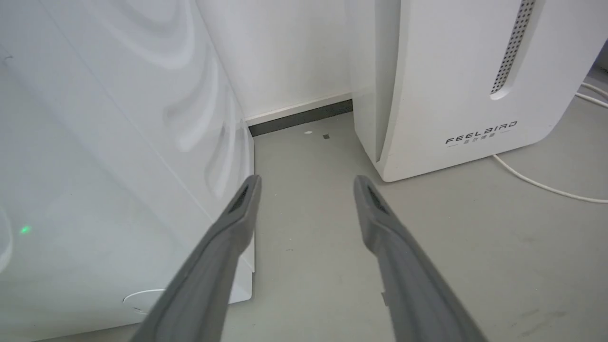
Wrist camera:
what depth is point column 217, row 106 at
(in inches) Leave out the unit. 18.5
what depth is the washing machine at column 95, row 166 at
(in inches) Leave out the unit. 6.5
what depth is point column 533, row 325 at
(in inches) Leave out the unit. 11.8
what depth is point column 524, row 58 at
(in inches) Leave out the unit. 13.2
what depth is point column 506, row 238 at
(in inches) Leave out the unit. 15.3
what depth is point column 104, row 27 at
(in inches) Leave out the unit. 7.7
